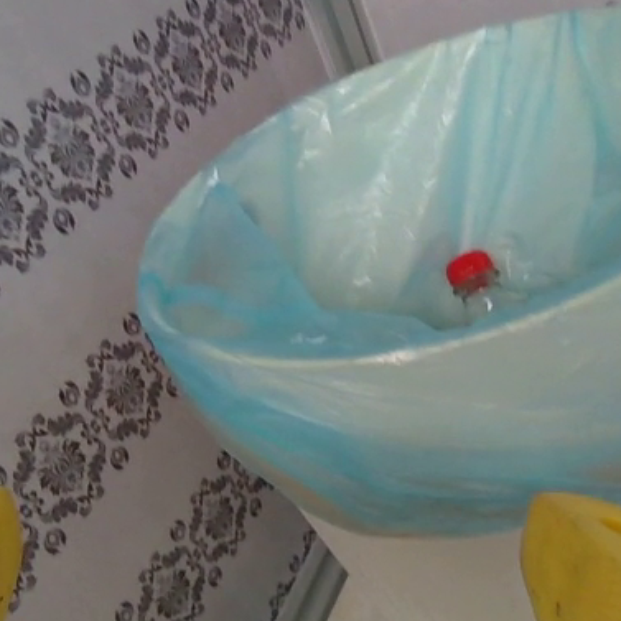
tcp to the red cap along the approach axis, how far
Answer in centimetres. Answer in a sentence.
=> Projected onto the approach axis, the distance from the fingertips to the red cap comes to 30.2 cm.
